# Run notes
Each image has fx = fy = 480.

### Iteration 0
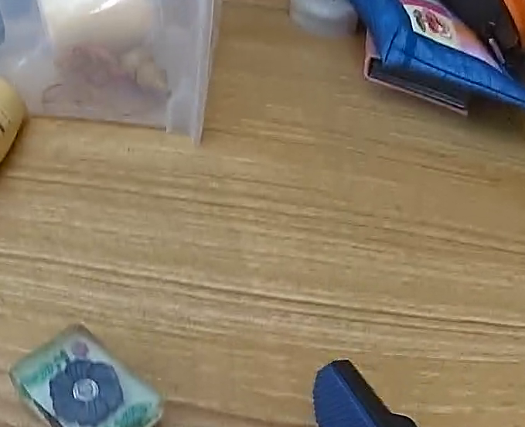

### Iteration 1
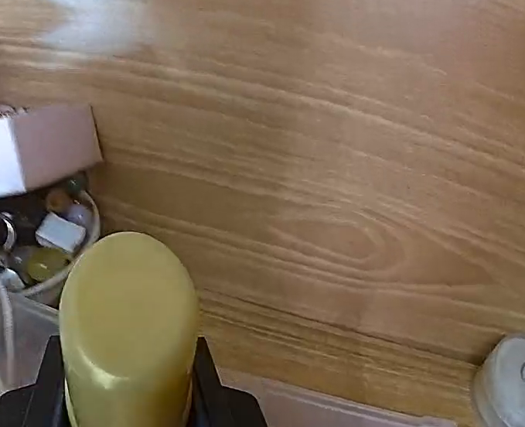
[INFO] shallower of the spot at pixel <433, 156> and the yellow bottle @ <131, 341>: The yellow bottle @ <131, 341>.
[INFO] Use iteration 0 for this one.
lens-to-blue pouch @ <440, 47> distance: 27.6 centimetres.
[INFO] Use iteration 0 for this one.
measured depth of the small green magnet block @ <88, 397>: 10.7 centimetres.
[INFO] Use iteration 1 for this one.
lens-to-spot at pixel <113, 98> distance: 23.2 centimetres.
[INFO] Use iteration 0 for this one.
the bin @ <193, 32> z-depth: 19.5 centimetres.
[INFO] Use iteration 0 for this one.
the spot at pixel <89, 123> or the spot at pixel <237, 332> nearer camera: The spot at pixel <237, 332>.
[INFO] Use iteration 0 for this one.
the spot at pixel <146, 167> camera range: 20.7 centimetres.
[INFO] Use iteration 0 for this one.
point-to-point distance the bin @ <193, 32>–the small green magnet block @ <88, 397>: 15.3 centimetres.
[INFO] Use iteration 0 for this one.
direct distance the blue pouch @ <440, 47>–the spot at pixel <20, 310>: 27.4 centimetres.
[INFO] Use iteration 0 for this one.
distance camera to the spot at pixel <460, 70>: 27.6 centimetres.
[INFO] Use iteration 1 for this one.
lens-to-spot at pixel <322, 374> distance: 25.9 centimetres.
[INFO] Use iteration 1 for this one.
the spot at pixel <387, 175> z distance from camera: 23.3 centimetres.
